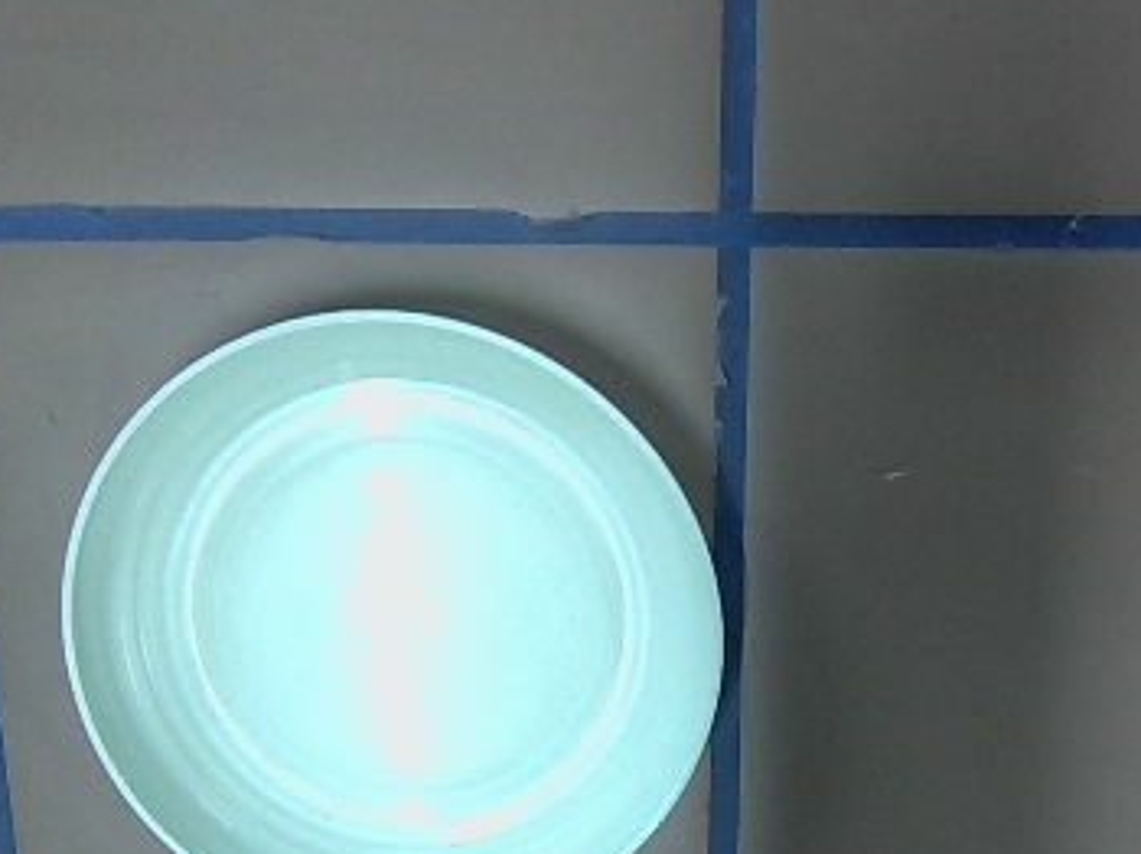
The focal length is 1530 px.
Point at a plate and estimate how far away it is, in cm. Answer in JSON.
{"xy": [392, 604], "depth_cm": 47.3}
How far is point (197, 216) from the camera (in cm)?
44.6
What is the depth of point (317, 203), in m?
0.446
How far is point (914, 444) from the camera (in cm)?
46.5
